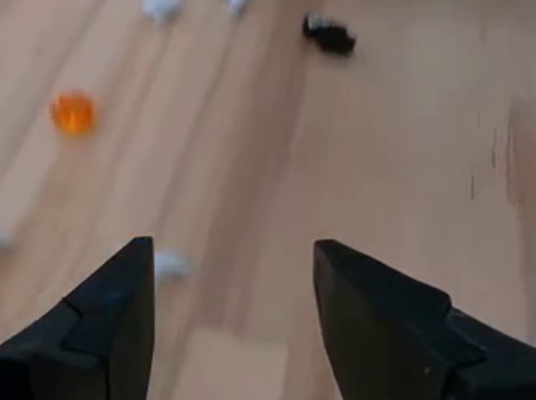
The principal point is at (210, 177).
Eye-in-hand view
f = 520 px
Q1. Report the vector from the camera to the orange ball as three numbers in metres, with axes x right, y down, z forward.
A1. -0.075, -0.038, 0.285

